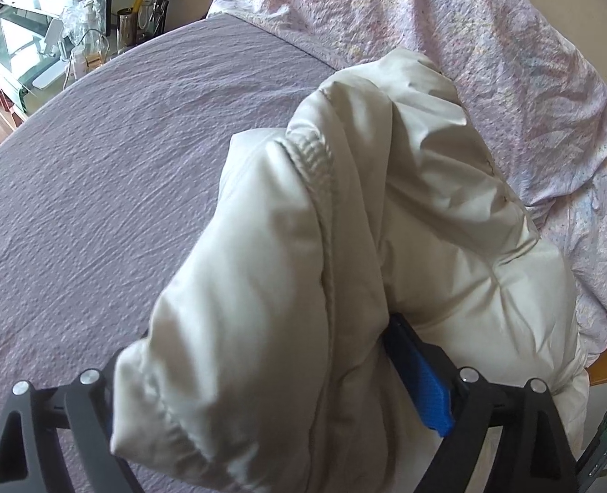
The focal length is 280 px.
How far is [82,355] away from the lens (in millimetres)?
102

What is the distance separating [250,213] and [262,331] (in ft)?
0.105

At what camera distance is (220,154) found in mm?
175

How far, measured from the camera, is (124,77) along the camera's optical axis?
0.534ft

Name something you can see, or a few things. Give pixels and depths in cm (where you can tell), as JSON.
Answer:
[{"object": "puffy cream quilted jacket", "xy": [372, 243]}, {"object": "cluttered glass-topped sideboard", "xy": [22, 61]}, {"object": "purple-sheeted bed", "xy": [77, 220], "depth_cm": 12.2}]

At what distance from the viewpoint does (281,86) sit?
8.86 inches

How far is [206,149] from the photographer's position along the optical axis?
0.563 ft

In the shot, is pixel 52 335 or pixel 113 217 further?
pixel 113 217

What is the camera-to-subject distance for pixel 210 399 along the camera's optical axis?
54 mm

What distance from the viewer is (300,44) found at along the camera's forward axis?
0.260 metres

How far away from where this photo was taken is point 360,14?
0.238m

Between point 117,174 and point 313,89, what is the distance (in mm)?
193

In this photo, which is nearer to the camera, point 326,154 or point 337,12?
point 326,154

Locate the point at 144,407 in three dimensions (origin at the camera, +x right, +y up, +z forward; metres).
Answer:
(-0.037, -0.039, 0.051)

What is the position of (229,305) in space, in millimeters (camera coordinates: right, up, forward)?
(-18, -14, 65)

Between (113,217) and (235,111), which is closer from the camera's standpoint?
(113,217)

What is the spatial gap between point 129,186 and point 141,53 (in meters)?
0.151

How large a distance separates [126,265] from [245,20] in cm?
31.2
